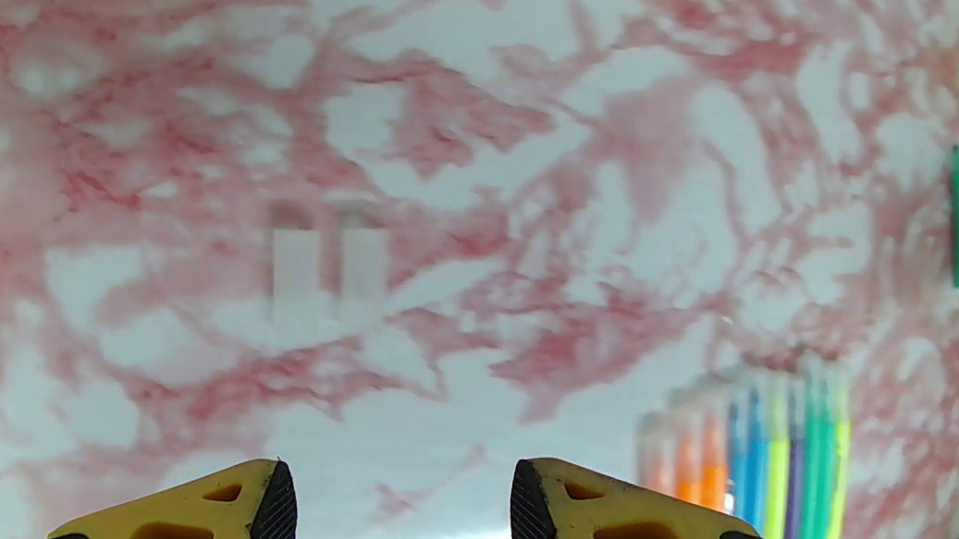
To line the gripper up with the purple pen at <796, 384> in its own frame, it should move 21.8cm to the right and 13.3cm down.
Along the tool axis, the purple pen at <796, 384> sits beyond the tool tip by 11.5cm.
